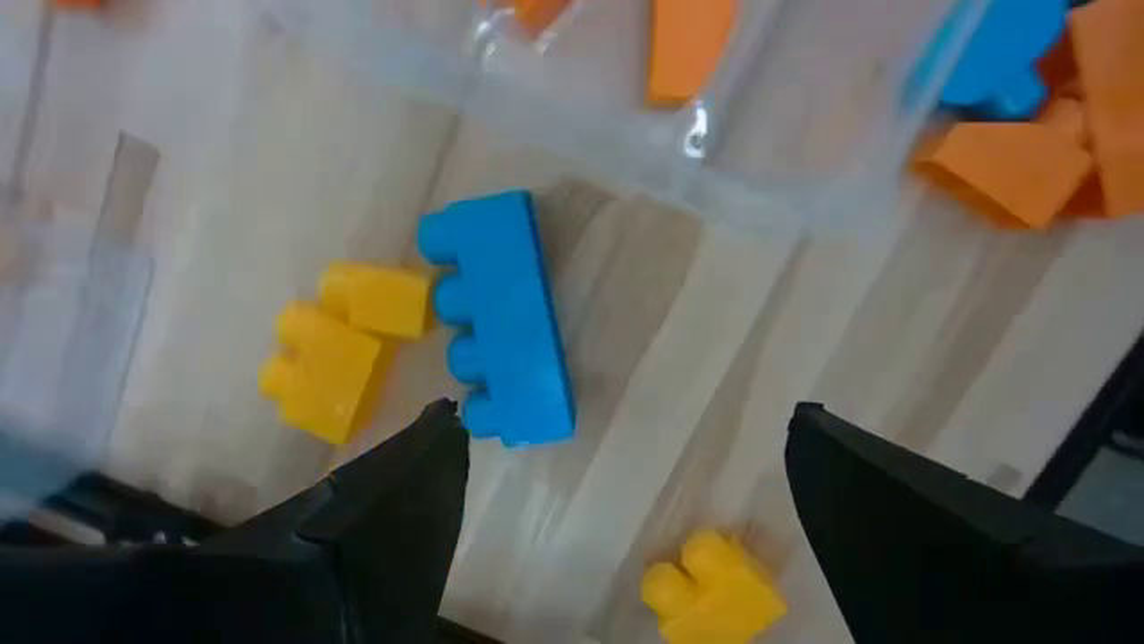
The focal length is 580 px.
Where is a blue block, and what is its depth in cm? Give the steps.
Location: (478, 238)
Edge pixels: (470, 201), (524, 444)
Span in pixels = sqrt((524 - 470)^2 + (444 - 201)^2) = 249 px
Real span ≈ 12.6 cm
Depth = focal length * real span / span in pixels = 580 * 12.6 / 249 = 29.3 cm
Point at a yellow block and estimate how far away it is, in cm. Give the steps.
Location: (376, 296)
Edge pixels: (370, 332), (380, 266)
Span in pixels = sqrt((380 - 370)^2 + (332 - 266)^2) = 67 px
Real span ≈ 3.3 cm
Depth = focal length * real span / span in pixels = 580 * 3.3 / 67 = 28.6 cm
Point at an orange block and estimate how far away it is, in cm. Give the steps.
Location: (681, 65)
Edge pixels: (651, 50), (721, 55)
Span in pixels = sqrt((721 - 651)^2 + (55 - 50)^2) = 70 px
Real span ≈ 3.1 cm
Depth = focal length * real span / span in pixels = 580 * 3.1 / 70 = 25.7 cm
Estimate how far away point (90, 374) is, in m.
0.338
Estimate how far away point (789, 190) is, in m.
0.298
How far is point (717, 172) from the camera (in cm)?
29.8
